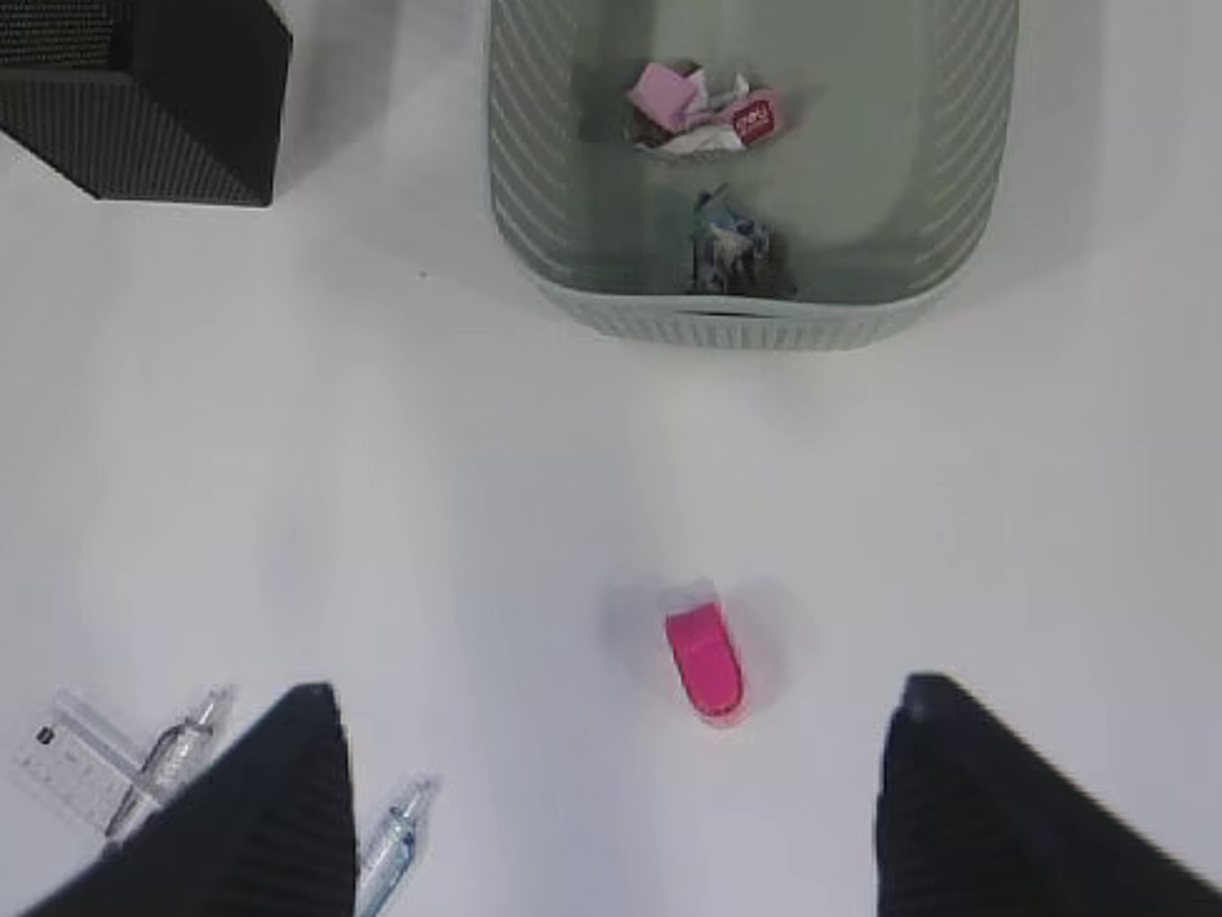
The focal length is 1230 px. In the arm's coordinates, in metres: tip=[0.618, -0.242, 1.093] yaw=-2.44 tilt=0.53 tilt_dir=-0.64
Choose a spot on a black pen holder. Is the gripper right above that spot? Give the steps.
Black pen holder: pixel (101, 41)
Spot straight below the gripper: (705, 611)
Error right in the image ≈ -0.229 m
Error up in the image ≈ 0.217 m
Image right, in the arm's axes = (cos(yaw), sin(yaw)) = (cos(-2.44), sin(-2.44)) = (-0.764, -0.645)
Image up, in the arm's axes = (-sin(yaw), cos(yaw)) = (0.645, -0.764)
Move = error right × image right + error up × image up = -0.229 × (-0.764, -0.645) + 0.217 × (0.645, -0.764) = (0.315, -0.018) m
Target = tip + move = (0.618, -0.242) + (0.315, -0.018) = (0.933, -0.260) m
Length of the move = √(0.315² + (-0.018)²) = 0.316 m
Lined up (within 0.02 m)? 0.316 ≥ 0.02, so no
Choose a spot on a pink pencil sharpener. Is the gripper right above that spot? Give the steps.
Pink pencil sharpener: pixel (707, 662)
Spot straight below the gripper: (705, 611)
Error right in the image ≈ 0.001 m
Error up in the image ≈ -0.015 m
Image right, in the arm's axes = (cos(yaw), sin(yaw)) = (cos(-2.44), sin(-2.44)) = (-0.764, -0.645)
Image up, in the arm's axes = (-sin(yaw), cos(yaw)) = (0.645, -0.764)
Move = error right × image right + error up × image up = 0.001 × (-0.764, -0.645) + (-0.015) × (0.645, -0.764) = (-0.010, 0.011) m
Target = tip + move = (0.618, -0.242) + (-0.010, 0.011) = (0.608, -0.231) m
Length of the move = √((-0.010)² + 0.011²) = 0.015 m
Lined up (within 0.02 m)? 0.015 < 0.02, so yes
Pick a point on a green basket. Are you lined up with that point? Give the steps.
Green basket: pixel (542, 204)
Spot straight below the gripper: (705, 611)
Error right in the image ≈ -0.055 m
Error up in the image ≈ 0.141 m
Image right, in the arm's axes = (cos(yaw), sin(yaw)) = (cos(-2.44), sin(-2.44)) = (-0.764, -0.645)
Image up, in the arm's axes = (-sin(yaw), cos(yaw)) = (0.645, -0.764)
Move = error right × image right + error up × image up = -0.055 × (-0.764, -0.645) + 0.141 × (0.645, -0.764) = (0.133, -0.072) m
Target = tip + move = (0.618, -0.242) + (0.133, -0.072) = (0.751, -0.314) m
Length of the move = √(0.133² + (-0.072)²) = 0.151 m
Lined up (within 0.02 m)? 0.151 ≥ 0.02, so no
